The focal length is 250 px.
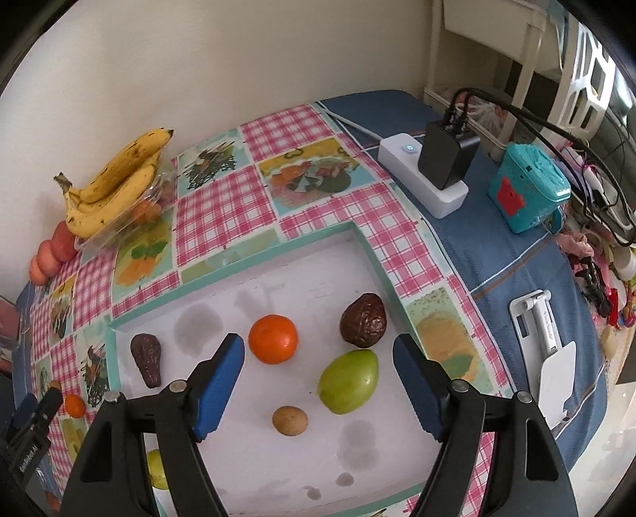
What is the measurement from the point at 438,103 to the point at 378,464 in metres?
0.564

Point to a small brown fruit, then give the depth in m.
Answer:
[290,420], 0.154 m

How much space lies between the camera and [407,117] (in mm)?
324

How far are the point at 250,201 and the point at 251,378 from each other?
189 mm

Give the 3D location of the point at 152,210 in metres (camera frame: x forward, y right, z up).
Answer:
(0.264, -0.219, 0.083)

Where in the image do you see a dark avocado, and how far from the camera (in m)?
(363, 320), 0.172 m

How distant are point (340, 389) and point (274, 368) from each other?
65mm

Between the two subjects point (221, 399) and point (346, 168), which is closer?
point (221, 399)

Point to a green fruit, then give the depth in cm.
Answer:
(349,382), 15.1 cm

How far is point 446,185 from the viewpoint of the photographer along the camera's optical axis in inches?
8.35

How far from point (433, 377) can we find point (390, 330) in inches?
4.77

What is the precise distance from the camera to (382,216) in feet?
0.772

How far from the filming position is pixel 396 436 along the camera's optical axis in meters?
0.158

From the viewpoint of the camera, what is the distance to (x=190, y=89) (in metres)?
0.263

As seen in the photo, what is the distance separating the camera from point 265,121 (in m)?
0.341

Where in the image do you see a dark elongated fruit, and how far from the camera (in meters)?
[146,359], 0.179 meters

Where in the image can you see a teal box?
[529, 191]

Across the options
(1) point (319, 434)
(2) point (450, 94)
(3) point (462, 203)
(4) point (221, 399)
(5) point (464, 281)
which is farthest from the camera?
(2) point (450, 94)

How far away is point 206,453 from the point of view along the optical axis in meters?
0.162

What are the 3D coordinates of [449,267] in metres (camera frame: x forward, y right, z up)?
(0.213, 0.129, 0.006)

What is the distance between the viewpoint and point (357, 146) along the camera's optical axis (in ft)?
0.974
